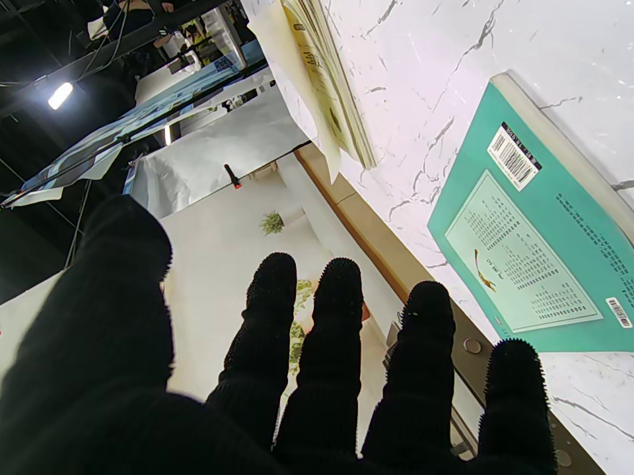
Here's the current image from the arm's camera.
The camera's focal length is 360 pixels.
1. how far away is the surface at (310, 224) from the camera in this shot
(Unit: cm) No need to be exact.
Roughly 93 cm.
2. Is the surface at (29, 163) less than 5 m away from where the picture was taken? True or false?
true
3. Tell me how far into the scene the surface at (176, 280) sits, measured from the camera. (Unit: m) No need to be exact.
The camera is 0.97 m from the surface at (176, 280).
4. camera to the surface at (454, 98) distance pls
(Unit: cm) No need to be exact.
22 cm.
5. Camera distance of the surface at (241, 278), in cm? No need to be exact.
Depth: 88 cm.
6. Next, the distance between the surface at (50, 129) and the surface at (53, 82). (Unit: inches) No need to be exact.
163 in or so.
